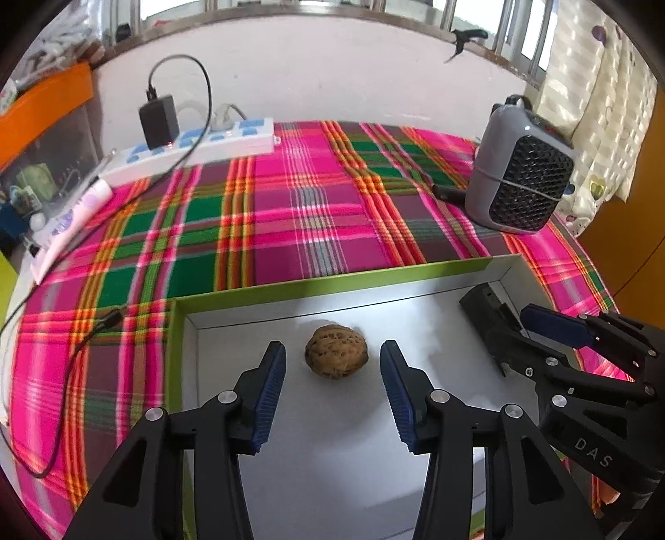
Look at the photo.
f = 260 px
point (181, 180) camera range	9 inches
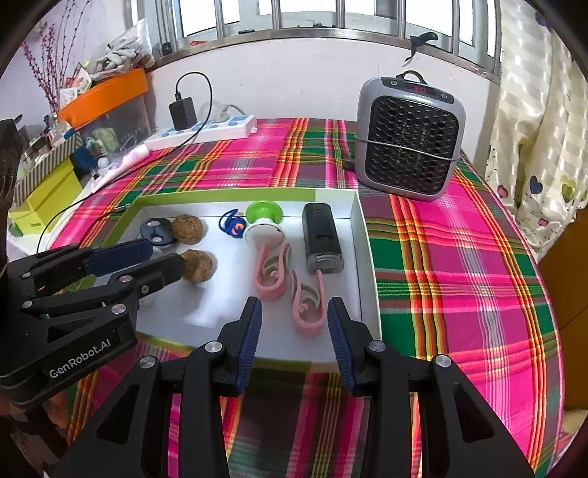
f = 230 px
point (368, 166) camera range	9 inches
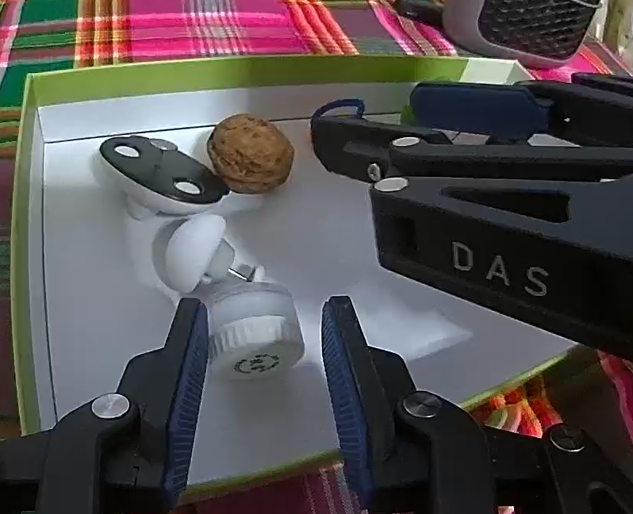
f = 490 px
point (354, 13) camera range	12 inches
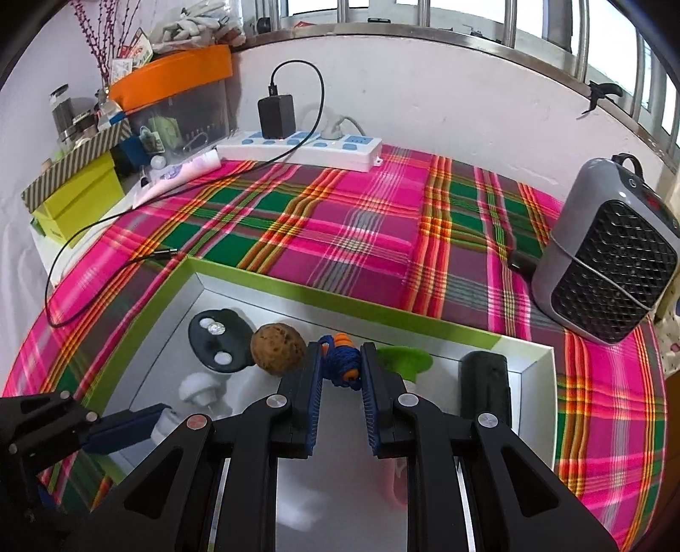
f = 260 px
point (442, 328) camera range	5 inches
